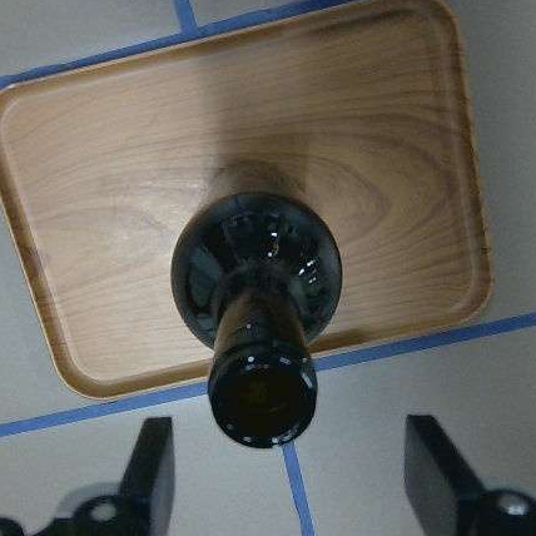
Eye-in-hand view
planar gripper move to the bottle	left: 0.007 m, up: 0.039 m
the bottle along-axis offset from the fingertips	0.067 m
